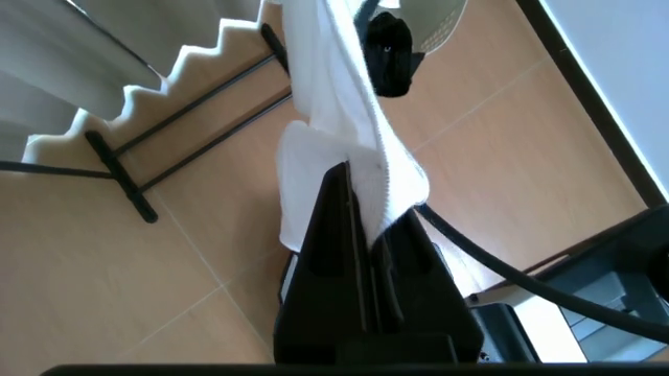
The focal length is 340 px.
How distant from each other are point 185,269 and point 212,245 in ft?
0.434

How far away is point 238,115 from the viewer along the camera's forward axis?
1.315 metres

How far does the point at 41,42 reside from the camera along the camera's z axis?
828 mm

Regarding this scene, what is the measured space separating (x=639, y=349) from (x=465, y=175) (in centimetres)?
102.5

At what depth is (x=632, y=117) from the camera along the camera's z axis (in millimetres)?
1383

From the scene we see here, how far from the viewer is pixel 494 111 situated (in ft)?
4.651

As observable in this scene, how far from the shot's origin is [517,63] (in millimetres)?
1439

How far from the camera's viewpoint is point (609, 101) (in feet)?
4.644

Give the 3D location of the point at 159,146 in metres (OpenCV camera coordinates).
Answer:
(-0.645, -0.145, 1.281)

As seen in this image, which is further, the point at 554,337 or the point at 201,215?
the point at 201,215

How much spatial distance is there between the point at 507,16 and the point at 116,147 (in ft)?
5.396

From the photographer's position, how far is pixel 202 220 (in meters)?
1.289

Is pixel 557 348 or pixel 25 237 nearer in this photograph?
pixel 557 348

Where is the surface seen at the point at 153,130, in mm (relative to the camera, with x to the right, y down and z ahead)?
(-663, -206, 1272)

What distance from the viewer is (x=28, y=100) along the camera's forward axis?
957mm

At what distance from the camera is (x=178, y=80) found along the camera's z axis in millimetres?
1297

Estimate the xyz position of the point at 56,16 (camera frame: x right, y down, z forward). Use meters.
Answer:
(-0.609, -0.374, 0.759)

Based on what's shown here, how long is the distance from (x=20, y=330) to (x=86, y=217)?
451 mm

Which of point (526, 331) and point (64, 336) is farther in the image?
point (64, 336)

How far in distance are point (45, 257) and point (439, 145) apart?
1534 mm

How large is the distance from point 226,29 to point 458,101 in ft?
3.147
